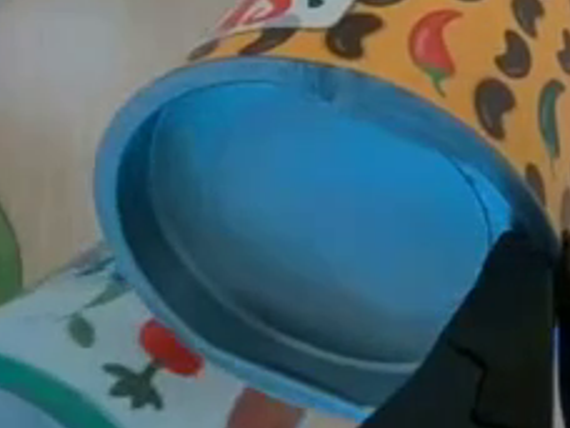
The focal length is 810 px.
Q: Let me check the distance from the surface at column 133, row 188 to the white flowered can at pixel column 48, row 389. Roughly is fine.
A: 41 millimeters
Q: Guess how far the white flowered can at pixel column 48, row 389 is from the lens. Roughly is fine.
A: 144 millimeters
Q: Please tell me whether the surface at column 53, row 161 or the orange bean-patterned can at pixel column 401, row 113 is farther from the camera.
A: The surface at column 53, row 161
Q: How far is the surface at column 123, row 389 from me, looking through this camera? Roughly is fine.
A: 147 millimeters
